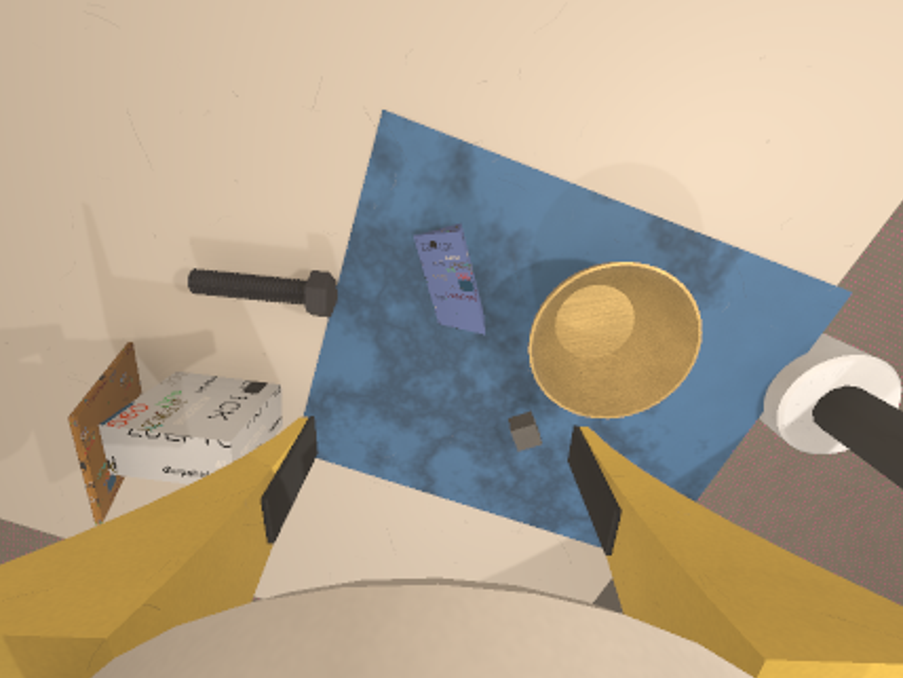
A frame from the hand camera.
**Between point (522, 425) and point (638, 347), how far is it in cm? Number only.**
11.1

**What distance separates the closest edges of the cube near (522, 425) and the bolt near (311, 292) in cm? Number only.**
17.3

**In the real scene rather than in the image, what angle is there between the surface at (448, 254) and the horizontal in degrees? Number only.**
52

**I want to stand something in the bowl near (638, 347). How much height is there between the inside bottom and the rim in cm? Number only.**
4.8

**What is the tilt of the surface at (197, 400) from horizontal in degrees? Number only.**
90

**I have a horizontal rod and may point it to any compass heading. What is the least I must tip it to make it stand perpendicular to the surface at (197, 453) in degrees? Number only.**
90

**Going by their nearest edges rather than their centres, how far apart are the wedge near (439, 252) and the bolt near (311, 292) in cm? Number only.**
6.7

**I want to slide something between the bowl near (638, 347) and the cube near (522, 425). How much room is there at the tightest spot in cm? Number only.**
4.2

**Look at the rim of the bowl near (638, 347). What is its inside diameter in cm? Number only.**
11.1

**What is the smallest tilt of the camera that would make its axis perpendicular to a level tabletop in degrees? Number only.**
21

